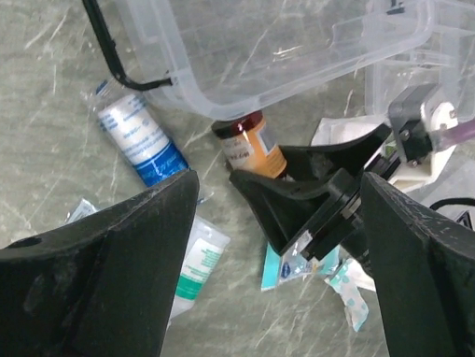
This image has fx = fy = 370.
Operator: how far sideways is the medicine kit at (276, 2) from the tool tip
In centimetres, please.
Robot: left 2.0
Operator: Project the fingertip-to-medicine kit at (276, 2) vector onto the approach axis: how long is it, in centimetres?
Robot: 24.0
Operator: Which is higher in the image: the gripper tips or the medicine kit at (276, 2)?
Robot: the medicine kit at (276, 2)
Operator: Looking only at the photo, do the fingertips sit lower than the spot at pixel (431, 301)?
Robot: no
